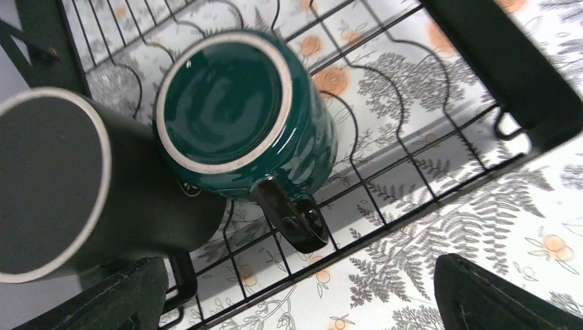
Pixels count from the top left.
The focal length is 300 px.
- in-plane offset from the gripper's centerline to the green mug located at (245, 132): left by 0.023 meters / up by 0.029 meters
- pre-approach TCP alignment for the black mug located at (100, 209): left by 0.077 meters / up by 0.007 meters
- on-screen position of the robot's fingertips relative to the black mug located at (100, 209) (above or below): below
